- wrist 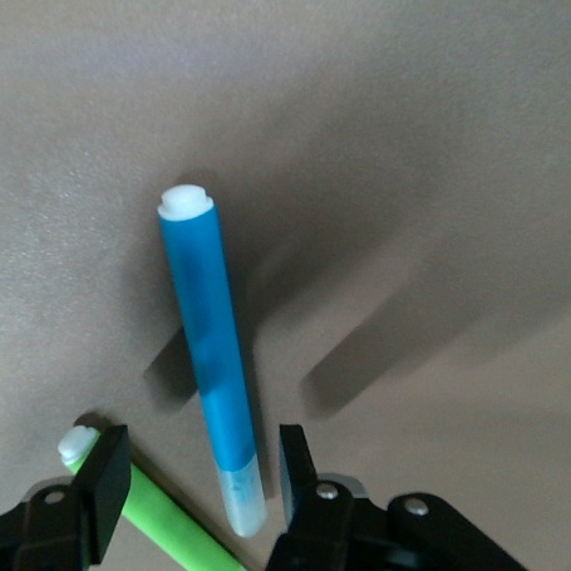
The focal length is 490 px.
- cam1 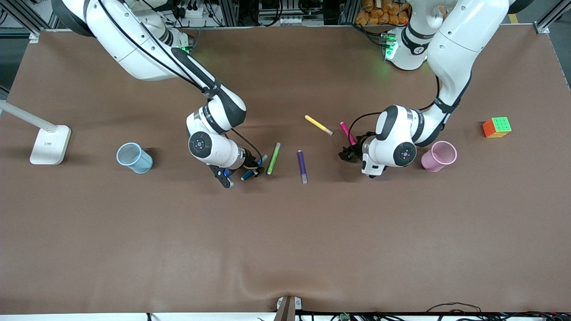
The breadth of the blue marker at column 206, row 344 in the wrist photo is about 15 millimeters.
